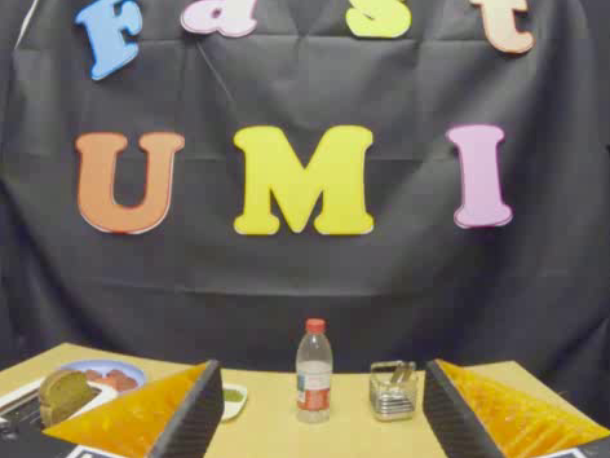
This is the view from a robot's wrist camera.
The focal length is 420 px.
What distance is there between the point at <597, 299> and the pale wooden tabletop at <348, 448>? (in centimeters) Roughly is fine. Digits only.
84
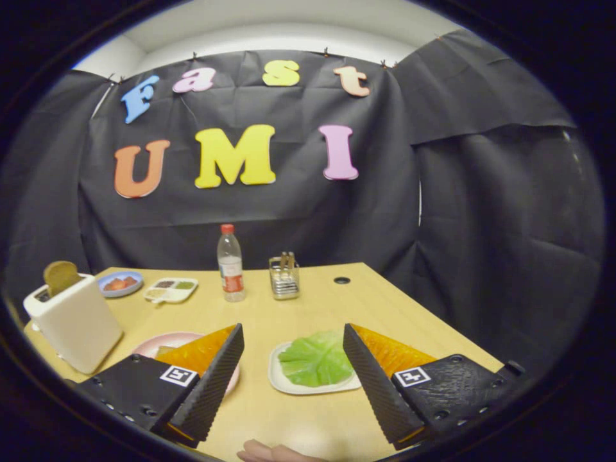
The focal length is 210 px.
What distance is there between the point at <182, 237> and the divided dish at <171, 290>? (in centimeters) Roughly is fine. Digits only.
37
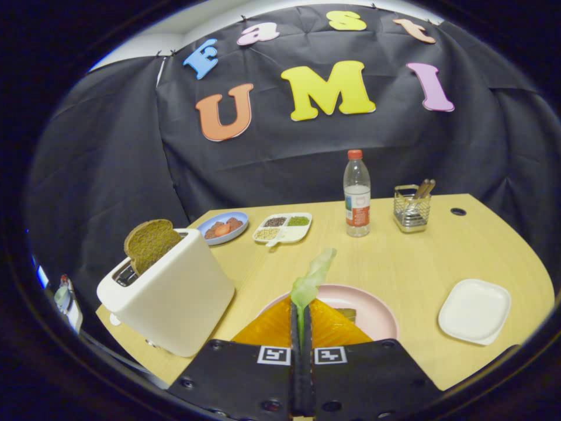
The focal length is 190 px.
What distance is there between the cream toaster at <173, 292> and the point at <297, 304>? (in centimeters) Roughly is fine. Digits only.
18
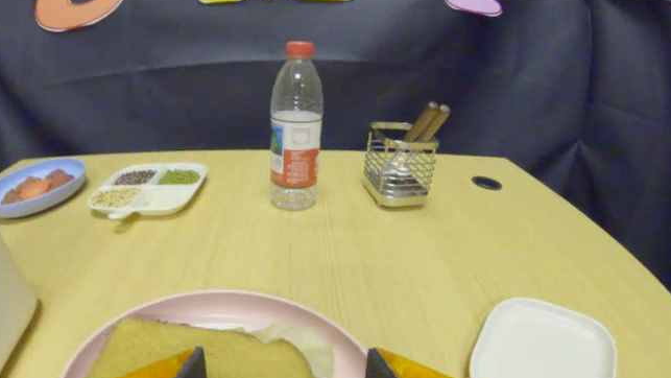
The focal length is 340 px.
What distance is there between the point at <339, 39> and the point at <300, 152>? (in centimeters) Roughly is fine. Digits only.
46
